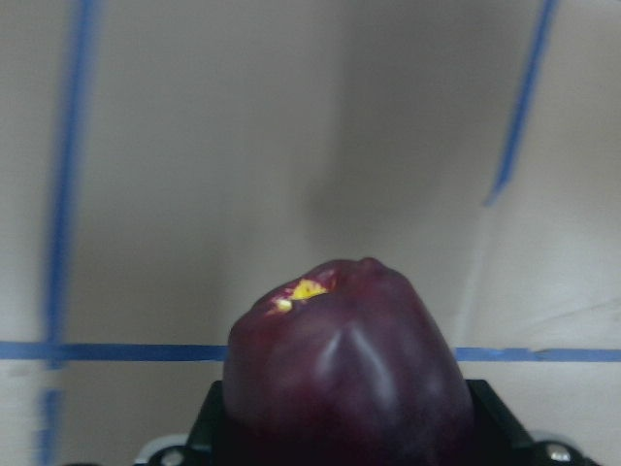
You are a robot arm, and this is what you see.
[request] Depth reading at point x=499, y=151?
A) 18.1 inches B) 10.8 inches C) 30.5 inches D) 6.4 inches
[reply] B)
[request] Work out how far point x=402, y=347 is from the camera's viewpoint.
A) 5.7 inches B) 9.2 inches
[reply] A)
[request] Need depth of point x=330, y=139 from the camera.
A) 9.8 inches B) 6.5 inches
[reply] A)
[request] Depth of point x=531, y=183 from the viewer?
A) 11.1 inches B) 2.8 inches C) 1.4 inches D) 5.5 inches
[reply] A)
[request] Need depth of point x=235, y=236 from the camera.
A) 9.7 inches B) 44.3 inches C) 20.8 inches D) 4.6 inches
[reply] A)
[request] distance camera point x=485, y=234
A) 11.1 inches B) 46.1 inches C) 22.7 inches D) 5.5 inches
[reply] A)
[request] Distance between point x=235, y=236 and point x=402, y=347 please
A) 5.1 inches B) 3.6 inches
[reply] A)
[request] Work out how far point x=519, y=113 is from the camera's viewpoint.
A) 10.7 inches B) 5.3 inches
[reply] A)
